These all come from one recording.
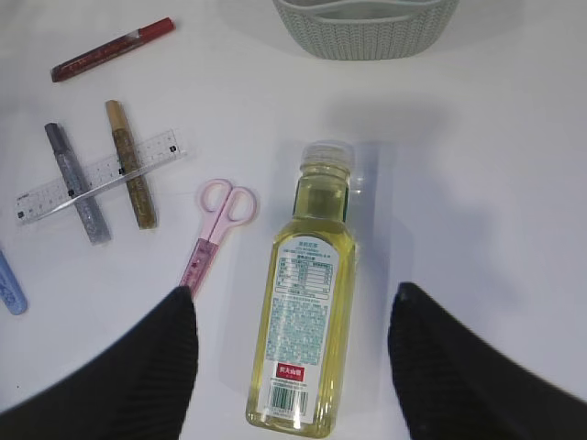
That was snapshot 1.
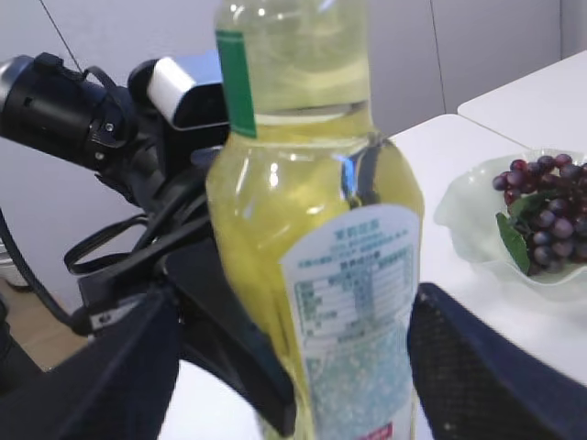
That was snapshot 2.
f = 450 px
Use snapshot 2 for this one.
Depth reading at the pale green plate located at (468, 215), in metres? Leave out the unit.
0.550
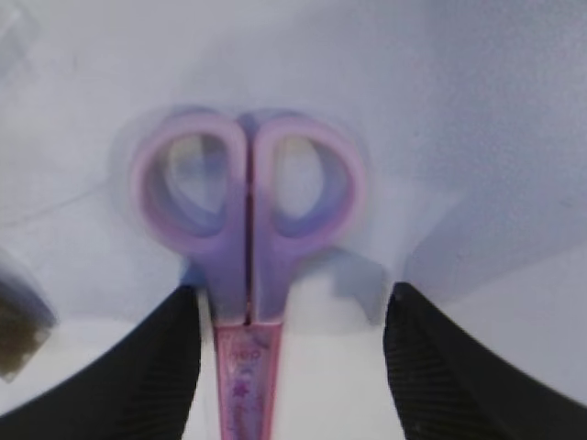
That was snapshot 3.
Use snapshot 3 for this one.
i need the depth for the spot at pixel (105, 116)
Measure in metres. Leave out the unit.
0.098
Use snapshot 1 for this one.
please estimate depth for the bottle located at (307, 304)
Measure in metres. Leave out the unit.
0.301
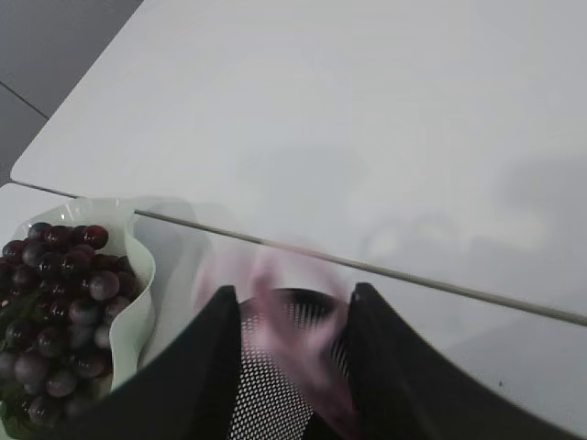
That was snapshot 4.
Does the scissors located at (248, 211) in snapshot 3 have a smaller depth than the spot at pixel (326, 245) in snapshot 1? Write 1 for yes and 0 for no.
1
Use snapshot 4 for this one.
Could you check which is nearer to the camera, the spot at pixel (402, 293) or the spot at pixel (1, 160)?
spot at pixel (402, 293)
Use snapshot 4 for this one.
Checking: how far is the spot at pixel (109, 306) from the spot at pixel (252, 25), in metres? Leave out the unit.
0.351
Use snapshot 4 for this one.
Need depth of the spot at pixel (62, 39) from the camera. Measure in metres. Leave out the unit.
1.032
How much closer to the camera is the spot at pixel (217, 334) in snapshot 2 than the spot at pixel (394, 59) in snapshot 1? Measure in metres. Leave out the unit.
0.248
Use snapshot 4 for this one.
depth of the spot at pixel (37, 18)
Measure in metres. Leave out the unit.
0.984
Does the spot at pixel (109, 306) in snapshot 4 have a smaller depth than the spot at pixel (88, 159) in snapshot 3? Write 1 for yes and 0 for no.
0
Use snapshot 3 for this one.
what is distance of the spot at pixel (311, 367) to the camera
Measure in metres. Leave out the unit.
0.132
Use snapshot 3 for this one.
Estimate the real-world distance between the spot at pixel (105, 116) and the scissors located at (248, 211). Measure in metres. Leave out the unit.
0.037
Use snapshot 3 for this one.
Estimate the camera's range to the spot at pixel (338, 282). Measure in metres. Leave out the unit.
0.120
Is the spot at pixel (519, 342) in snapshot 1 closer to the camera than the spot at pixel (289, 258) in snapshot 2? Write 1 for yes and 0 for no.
0
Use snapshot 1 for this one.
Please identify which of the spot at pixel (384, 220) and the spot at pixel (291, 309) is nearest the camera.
spot at pixel (291, 309)
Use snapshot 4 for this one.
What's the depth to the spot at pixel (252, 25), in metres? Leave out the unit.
0.508
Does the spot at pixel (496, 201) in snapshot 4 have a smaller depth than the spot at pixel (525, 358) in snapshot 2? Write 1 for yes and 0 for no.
0
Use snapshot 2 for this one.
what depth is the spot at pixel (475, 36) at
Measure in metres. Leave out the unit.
1.229
